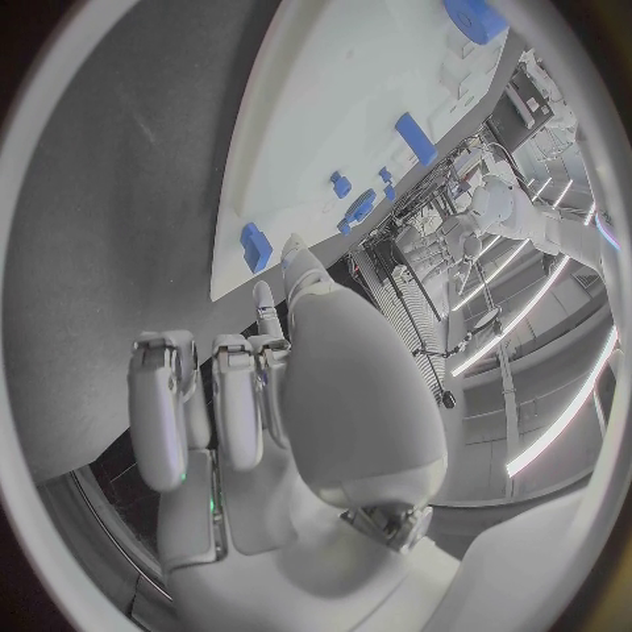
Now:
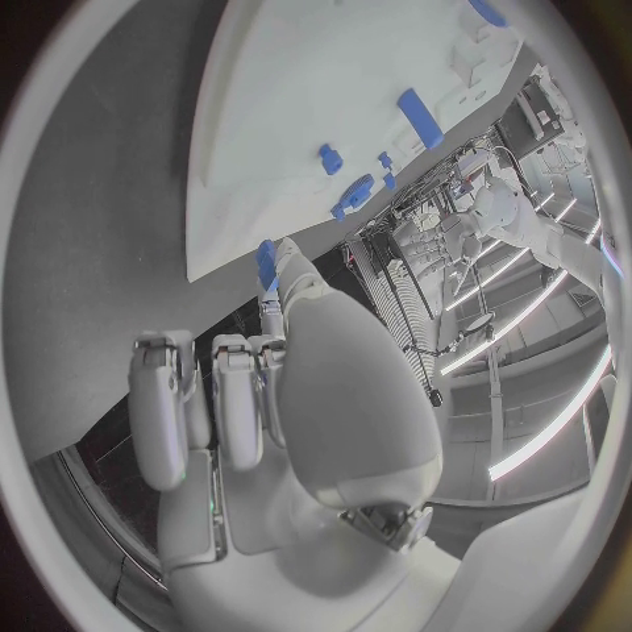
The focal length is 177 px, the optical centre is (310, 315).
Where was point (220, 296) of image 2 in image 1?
[236, 314]
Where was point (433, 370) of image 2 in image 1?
[444, 372]
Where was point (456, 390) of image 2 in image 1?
[468, 390]
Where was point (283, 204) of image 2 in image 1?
[297, 225]
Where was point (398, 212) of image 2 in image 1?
[399, 219]
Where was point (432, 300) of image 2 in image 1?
[438, 302]
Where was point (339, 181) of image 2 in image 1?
[345, 200]
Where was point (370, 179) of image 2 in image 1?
[372, 194]
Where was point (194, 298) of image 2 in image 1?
[213, 316]
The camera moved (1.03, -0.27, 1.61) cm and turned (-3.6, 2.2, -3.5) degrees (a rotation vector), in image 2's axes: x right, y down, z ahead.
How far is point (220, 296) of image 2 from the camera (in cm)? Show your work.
Match in image 1: (236, 314)
Lens distortion: too large to triangulate
Depth ≈ 29.2 cm
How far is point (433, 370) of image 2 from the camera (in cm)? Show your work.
Match in image 1: (444, 372)
Lens distortion: too large to triangulate
Depth ≈ 219.1 cm
